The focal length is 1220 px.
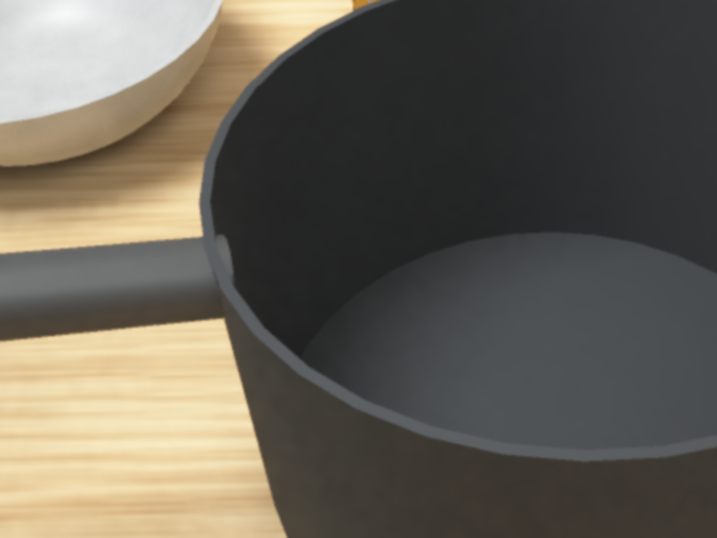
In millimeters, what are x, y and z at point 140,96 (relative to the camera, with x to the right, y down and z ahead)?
(-85, -67, 487)

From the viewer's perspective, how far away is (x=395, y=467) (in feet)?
0.921

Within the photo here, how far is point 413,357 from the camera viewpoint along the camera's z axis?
0.430 meters

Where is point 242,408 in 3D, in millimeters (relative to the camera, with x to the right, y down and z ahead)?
(-40, 48, 425)

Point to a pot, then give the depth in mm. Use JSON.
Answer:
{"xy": [537, 301], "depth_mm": 446}

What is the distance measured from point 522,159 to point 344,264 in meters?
0.076

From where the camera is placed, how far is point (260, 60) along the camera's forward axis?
22.72 inches

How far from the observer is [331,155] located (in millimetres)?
410

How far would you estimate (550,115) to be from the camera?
435 millimetres

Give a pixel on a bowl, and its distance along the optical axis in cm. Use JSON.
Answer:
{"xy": [31, 29], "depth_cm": 59.4}

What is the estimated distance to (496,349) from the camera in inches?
16.94

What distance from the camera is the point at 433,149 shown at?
437mm

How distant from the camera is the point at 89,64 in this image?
57.7 centimetres
